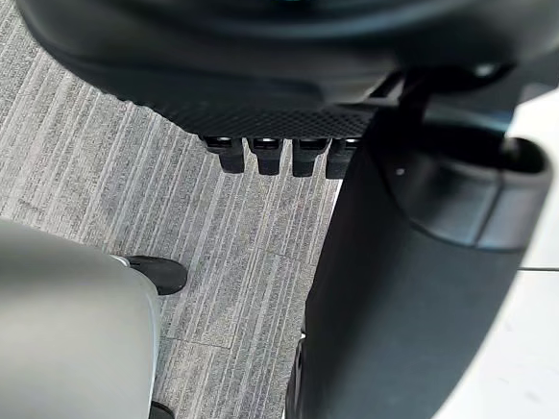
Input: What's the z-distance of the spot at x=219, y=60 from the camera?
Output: 4.4 cm
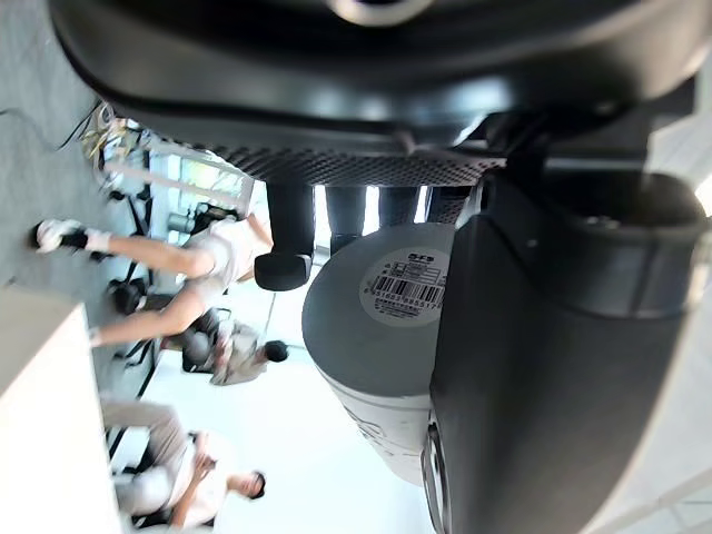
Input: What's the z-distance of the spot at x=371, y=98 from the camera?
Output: 4.6 cm
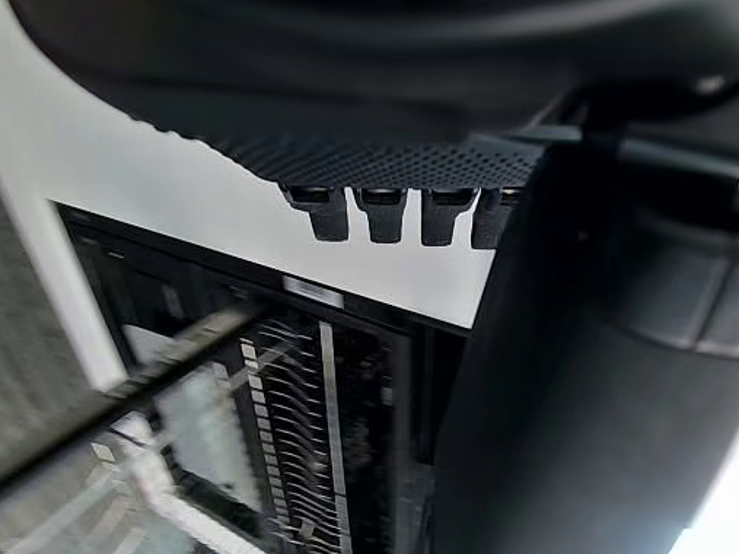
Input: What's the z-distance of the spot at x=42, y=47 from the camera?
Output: 5.1 cm
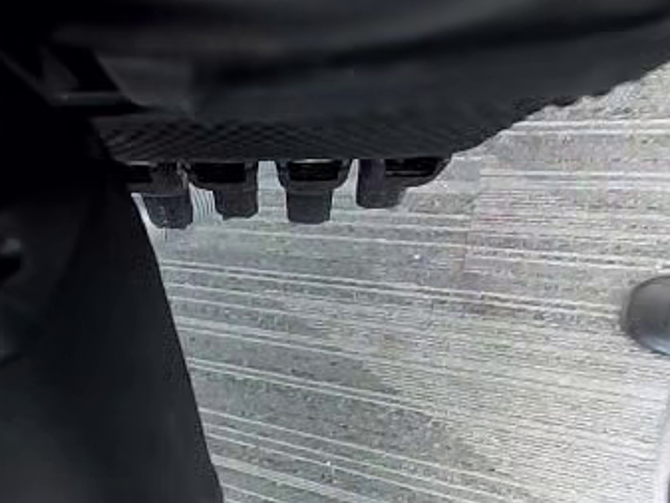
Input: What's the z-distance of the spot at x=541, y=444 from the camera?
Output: 58.4 cm
